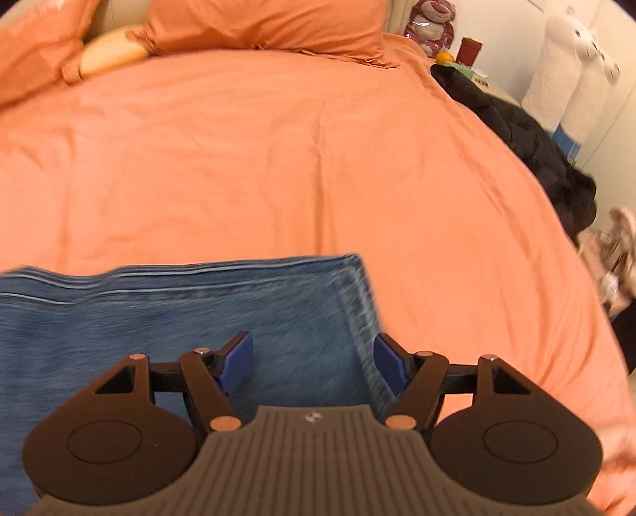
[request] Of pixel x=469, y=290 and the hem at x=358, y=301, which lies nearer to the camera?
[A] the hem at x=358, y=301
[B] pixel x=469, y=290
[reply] A
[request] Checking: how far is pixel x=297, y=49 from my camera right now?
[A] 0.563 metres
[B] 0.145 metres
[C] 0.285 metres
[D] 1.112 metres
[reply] A
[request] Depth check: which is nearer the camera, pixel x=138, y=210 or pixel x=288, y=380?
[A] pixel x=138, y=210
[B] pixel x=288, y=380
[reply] B
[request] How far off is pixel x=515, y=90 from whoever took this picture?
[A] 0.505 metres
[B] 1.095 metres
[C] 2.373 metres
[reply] B
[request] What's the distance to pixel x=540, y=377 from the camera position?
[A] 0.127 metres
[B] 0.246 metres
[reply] B
